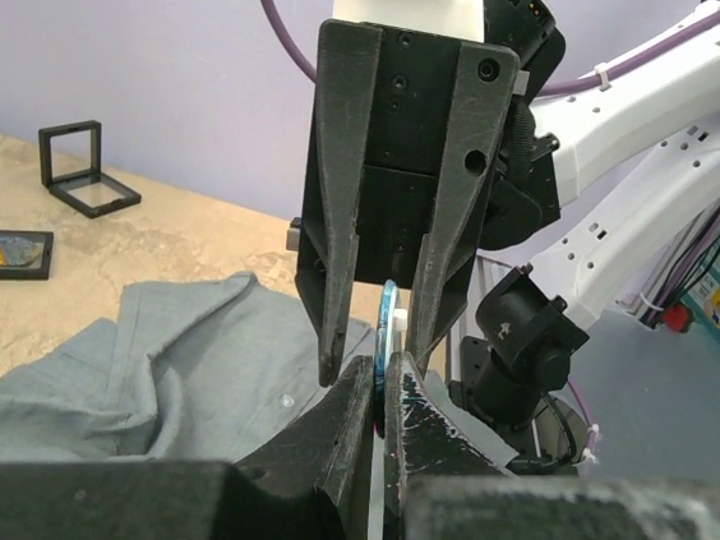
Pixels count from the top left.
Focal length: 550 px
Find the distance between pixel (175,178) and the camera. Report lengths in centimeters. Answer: Approximately 76.0 centimeters.
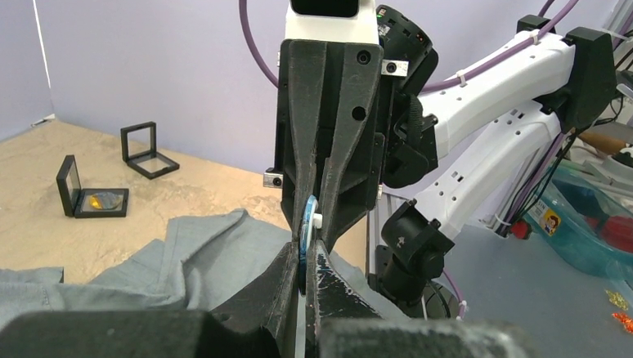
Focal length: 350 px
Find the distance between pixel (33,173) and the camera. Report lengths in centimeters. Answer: Approximately 60.4 centimeters.
